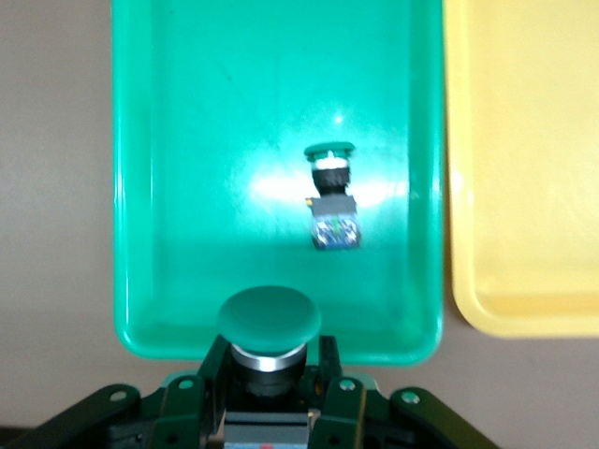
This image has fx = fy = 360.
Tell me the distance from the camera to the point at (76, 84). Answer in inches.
12.0
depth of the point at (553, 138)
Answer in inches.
11.1
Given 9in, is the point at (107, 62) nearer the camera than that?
Nope
